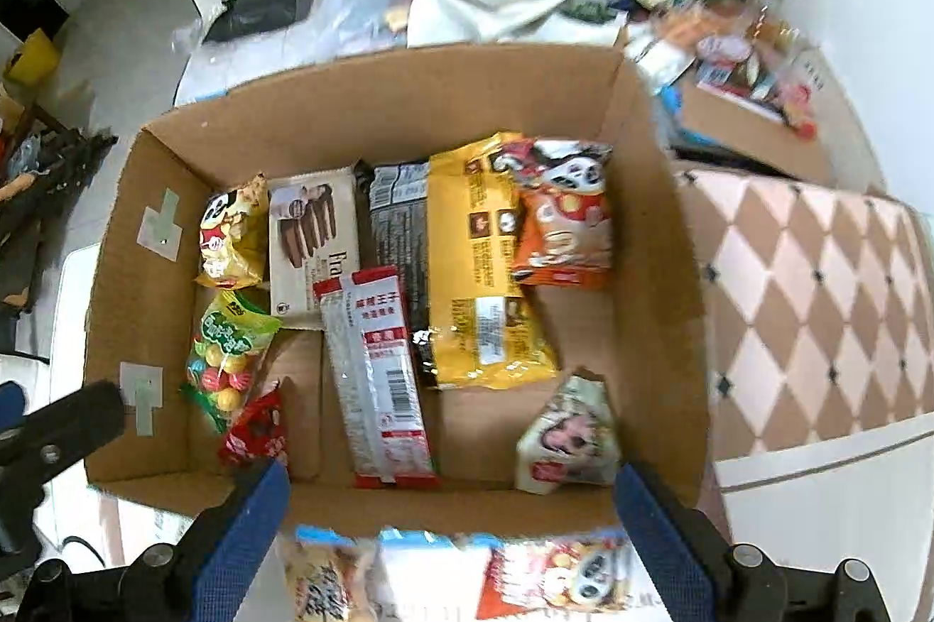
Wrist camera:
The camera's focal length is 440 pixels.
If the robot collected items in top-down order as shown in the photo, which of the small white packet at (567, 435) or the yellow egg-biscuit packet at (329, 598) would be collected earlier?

the small white packet

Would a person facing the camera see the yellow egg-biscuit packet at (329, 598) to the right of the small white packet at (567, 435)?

yes

